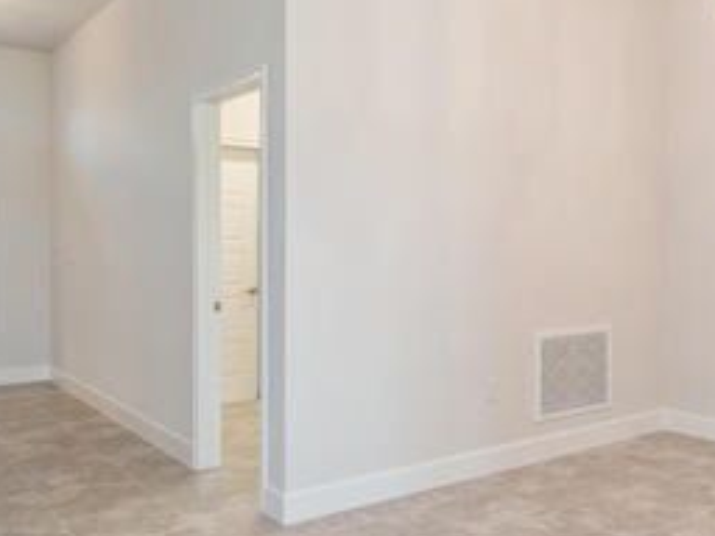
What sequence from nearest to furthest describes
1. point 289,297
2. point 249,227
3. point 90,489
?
point 289,297, point 90,489, point 249,227

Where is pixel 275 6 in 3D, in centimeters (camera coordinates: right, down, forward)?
(-36, -123, 386)

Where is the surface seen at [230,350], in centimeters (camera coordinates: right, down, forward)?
(-94, 64, 651)

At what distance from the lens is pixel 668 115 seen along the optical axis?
17.1ft

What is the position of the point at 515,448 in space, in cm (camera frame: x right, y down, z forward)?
(92, 103, 453)

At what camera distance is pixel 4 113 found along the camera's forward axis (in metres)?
7.73

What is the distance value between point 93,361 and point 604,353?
3.92 meters

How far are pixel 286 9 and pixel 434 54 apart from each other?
2.76ft

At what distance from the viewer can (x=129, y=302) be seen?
5790mm

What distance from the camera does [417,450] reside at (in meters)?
4.19

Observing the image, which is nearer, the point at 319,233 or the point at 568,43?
the point at 319,233

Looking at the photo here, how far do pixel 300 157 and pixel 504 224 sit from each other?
52.3 inches

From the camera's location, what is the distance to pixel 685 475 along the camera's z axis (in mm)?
4223

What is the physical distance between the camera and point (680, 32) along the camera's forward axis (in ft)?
16.8

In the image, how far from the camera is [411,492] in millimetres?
4127

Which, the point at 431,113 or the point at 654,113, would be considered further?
the point at 654,113

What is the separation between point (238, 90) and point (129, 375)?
2.40m

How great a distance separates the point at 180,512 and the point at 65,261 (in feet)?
12.7

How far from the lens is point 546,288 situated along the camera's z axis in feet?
15.4

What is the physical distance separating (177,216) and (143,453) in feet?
4.79

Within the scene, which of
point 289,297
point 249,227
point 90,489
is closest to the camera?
point 289,297

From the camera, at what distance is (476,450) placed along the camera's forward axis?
439 centimetres

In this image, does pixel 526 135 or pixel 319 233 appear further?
pixel 526 135
